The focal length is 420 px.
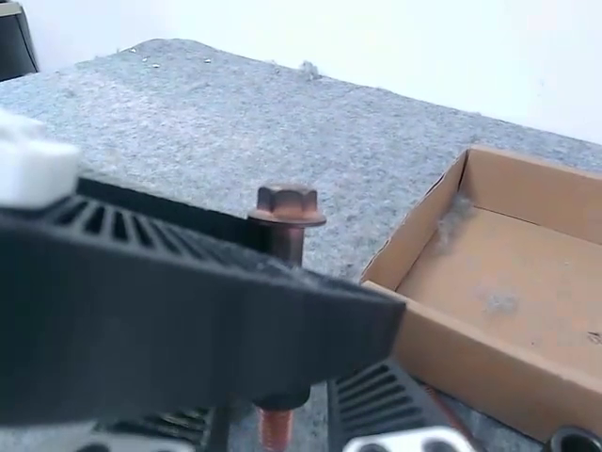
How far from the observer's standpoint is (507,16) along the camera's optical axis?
37.2 cm

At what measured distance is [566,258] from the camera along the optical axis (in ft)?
0.857

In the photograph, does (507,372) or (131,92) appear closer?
(507,372)

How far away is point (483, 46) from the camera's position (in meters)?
0.395

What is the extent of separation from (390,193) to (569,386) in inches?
7.72

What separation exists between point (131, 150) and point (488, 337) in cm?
31.8

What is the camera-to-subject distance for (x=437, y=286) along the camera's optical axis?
0.790ft

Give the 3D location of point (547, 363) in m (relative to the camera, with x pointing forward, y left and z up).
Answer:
(0.146, -0.081, -0.047)

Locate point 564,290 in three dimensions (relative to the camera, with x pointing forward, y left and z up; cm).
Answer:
(24.0, -14.4, -3.6)

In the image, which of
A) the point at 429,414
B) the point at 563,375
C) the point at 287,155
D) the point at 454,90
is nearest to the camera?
the point at 429,414

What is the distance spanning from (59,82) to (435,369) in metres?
0.510

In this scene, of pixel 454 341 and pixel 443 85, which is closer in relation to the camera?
pixel 454 341

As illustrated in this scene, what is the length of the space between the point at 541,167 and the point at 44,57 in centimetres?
100.4

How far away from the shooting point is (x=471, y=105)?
0.428 meters

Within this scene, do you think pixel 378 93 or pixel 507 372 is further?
pixel 378 93

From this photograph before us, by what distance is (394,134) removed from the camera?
0.394m

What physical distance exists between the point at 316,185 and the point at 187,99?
0.213 metres

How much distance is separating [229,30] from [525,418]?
0.555 meters

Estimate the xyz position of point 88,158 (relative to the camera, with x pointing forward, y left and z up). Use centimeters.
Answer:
(35.1, 18.2, 5.6)

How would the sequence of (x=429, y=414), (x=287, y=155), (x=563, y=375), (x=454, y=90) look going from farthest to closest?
(x=454, y=90)
(x=287, y=155)
(x=563, y=375)
(x=429, y=414)

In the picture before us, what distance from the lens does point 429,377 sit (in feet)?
0.614

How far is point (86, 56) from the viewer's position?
2.632 ft

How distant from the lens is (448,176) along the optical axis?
0.879 ft
